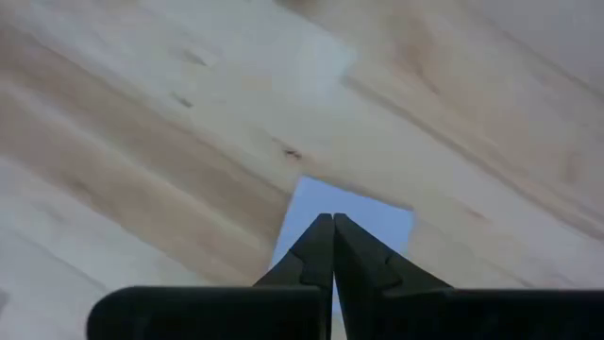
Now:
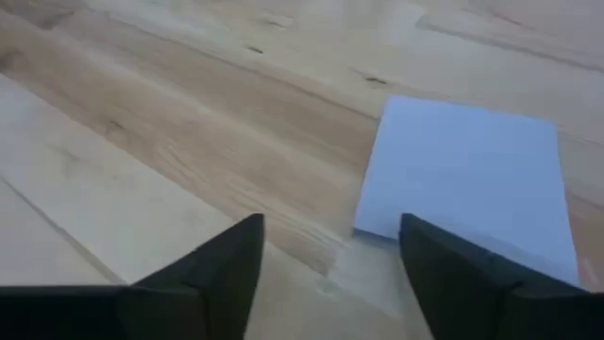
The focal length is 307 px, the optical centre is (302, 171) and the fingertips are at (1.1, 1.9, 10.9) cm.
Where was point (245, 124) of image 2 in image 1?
[186, 191]
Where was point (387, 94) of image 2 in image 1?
[300, 173]
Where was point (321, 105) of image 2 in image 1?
[246, 177]
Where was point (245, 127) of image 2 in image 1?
[186, 193]
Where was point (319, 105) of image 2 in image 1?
[244, 177]
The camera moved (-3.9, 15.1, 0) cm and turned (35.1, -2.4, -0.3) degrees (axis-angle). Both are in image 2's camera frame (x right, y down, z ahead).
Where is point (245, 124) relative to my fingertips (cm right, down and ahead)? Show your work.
In image 1: (186, 191)
Lens distortion: small
Without the rotation = (186, 191) rotated by (-35.1, 2.4, 0.3) degrees = (170, 415)
Disparity in y = 415 - 124 = 291 px
Pixels from centre = 415 - 171 = 244 px
Depth = (focal length * move down - pixels from centre * move ahead) / disparity = (307 * 15.1 - 244 * 0) / 291 = (4635.7 - 0) / 291 = 4635.7 / 291 = 15.9 cm
Right of the camera = (x - centre x) * depth / focal length = (245 - 302) * 15.9 / 307 = -3.0 cm
Down from the camera = (y - centre y) * depth / focal length = (124 - 171) * 15.9 / 307 = -2.4 cm
From the fingertips = (right, down, depth) - fingertips = (-3.0, -2.4, 15.9) - (1.1, 1.9, 10.9) = (-4.1, -4.3, 5.0) cm
Is that point where the fingertips would close? no
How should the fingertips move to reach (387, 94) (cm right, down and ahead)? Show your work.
In image 1: (300, 173)
Lens distortion: small
Without the rotation = (300, 173) rotated by (-35.1, 2.4, 0.3) degrees = (314, 390)
Disparity in y = 390 - 94 = 296 px
Pixels from centre = 390 - 171 = 219 px
Depth = (focal length * move down - pixels from centre * move ahead) / disparity = (307 * 15.1 - 219 * 0) / 296 = (4635.7 - 0) / 296 = 4635.7 / 296 = 15.7 cm
Right of the camera = (x - centre x) * depth / focal length = (387 - 302) * 15.7 / 307 = 4.3 cm
Down from the camera = (y - centre y) * depth / focal length = (94 - 171) * 15.7 / 307 = -3.9 cm
From the fingertips = (right, down, depth) - fingertips = (4.3, -3.9, 15.7) - (1.1, 1.9, 10.9) = (3.2, -5.8, 4.8) cm
Is that point where the fingertips would close? no
